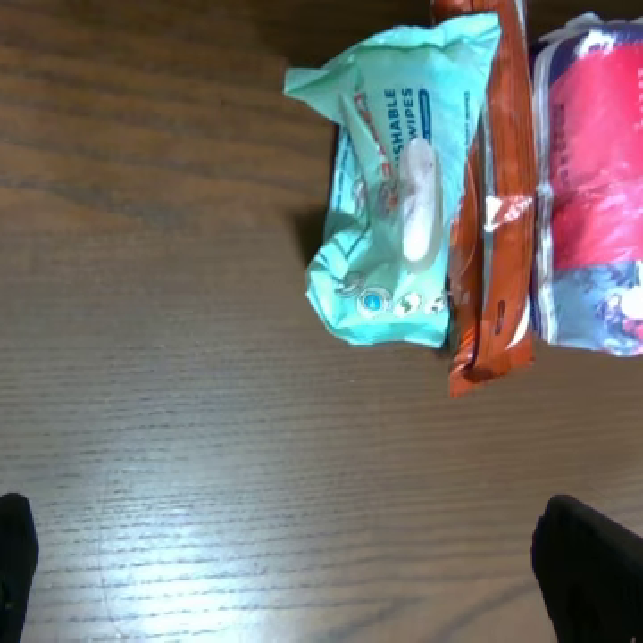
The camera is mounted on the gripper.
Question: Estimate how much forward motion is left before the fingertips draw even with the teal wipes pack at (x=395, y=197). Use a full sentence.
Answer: In the gripper's forward direction, the gap from the tips to the teal wipes pack at (x=395, y=197) measures 12.7 centimetres.

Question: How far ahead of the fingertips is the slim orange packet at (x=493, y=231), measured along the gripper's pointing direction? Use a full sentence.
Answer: Along where the gripper points, the separation between its tips and the slim orange packet at (x=493, y=231) is 14.6 centimetres.

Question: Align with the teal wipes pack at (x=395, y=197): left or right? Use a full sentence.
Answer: To grasp the teal wipes pack at (x=395, y=197), the jaws have to slide right.

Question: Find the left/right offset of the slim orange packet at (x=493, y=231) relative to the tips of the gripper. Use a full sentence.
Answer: The side-to-side move that centers the gripper on the slim orange packet at (x=493, y=231) is 8.2 centimetres to the right.

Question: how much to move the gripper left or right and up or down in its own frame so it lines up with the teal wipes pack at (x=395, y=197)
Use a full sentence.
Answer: In the gripper's own frame, pointing the fingers straight at the teal wipes pack at (x=395, y=197) calls for a shift of 3.9 centimetres to the right and 2.3 centimetres up.

